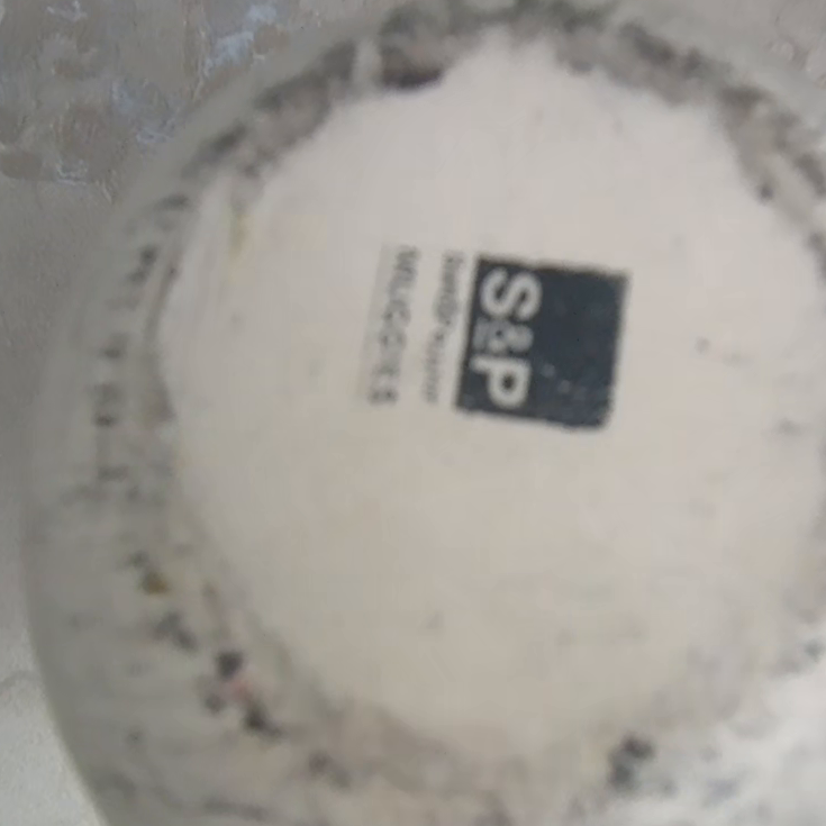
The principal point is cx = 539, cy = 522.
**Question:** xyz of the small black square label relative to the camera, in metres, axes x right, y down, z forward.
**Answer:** (0.003, -0.011, 0.060)

